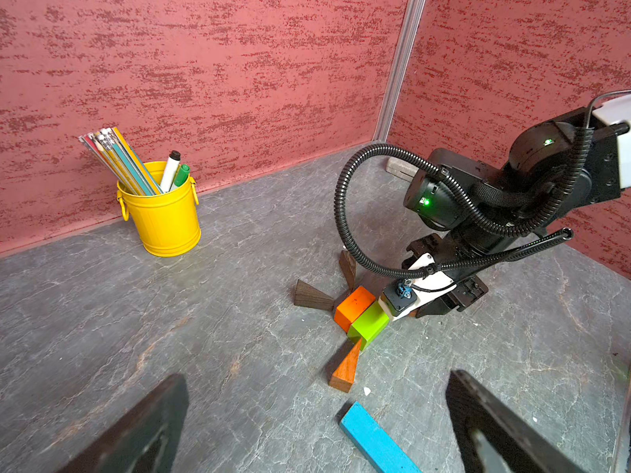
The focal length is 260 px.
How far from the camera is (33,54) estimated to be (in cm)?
33.7

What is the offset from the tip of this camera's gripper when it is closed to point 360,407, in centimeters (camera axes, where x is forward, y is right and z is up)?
(21.4, 5.1, -13.6)

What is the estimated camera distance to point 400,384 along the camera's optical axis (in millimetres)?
348

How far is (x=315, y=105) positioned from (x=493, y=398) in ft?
2.295

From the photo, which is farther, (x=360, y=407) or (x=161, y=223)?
(x=161, y=223)

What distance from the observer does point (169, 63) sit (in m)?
0.432

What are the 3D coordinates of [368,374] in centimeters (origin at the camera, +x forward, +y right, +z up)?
(35.2, 7.0, -17.1)

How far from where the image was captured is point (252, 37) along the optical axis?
49.1 centimetres

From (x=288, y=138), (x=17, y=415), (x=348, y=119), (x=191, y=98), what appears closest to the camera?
(x=17, y=415)

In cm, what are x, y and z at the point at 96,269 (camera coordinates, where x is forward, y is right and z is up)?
(41.2, -33.7, -4.7)

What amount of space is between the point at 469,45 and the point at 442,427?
781 millimetres

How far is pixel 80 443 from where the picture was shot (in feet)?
0.883

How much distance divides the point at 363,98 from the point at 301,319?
2.135 feet

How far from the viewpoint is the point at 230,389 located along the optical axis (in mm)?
320

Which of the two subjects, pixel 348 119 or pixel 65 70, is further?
pixel 348 119

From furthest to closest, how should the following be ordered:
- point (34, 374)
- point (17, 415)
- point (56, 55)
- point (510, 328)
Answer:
point (510, 328)
point (56, 55)
point (34, 374)
point (17, 415)

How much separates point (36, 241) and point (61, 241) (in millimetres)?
37

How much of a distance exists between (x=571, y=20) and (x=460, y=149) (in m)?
0.308

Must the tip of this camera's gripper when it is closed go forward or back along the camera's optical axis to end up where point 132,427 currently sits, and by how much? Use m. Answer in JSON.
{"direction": "back", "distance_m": 0.025}

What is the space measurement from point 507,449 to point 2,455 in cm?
42.2

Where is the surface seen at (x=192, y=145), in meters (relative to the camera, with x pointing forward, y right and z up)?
(0.528, -0.244, 0.170)

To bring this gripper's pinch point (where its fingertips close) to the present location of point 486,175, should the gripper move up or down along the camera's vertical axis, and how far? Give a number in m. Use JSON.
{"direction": "up", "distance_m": 0.108}

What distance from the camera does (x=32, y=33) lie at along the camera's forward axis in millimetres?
328

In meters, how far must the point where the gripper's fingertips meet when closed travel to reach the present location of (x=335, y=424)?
0.262

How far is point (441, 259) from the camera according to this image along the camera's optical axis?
339mm

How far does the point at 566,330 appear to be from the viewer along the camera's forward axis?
0.441m

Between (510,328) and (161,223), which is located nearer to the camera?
(161,223)
